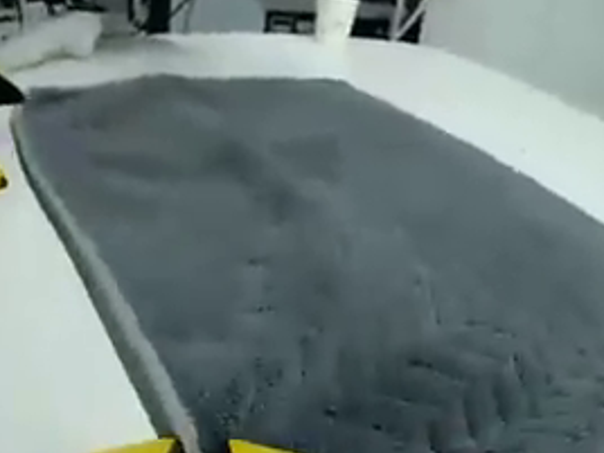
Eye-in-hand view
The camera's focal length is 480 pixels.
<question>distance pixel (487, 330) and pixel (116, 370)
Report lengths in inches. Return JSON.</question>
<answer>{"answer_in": 5.7}</answer>
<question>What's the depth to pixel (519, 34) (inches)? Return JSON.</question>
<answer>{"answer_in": 92.5}</answer>
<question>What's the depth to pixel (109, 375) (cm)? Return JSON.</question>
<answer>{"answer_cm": 13.4}</answer>
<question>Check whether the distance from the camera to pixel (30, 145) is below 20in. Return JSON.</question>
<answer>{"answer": true}</answer>
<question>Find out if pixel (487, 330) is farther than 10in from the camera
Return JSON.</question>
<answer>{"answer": false}</answer>
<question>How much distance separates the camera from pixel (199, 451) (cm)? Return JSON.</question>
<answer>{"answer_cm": 11.6}</answer>
